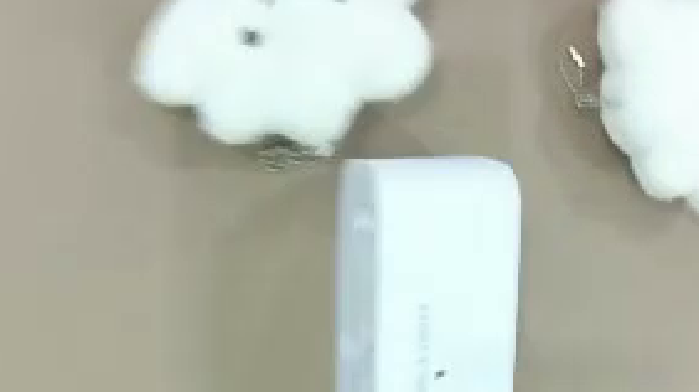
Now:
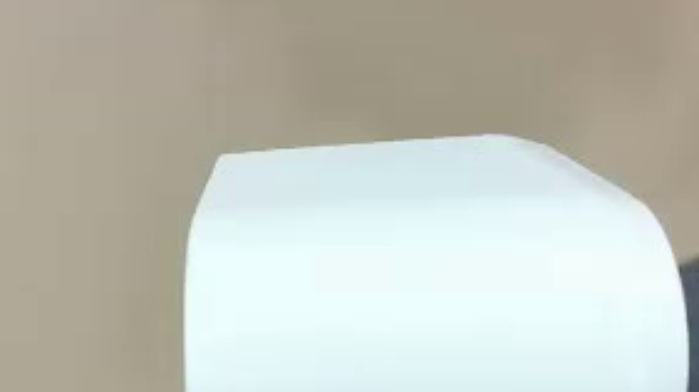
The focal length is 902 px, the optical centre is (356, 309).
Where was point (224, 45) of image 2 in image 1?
[190, 333]
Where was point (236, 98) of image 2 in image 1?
out of view
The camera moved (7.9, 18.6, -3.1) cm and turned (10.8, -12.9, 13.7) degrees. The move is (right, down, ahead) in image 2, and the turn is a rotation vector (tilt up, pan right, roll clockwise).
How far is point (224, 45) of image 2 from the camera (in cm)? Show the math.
Same point in image 1: (190, 333)
Lens distortion: too large to triangulate
Depth ~ 36.1 cm
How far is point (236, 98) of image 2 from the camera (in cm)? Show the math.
Same point in image 1: out of view, so can't triangulate
Depth ~ 36.0 cm
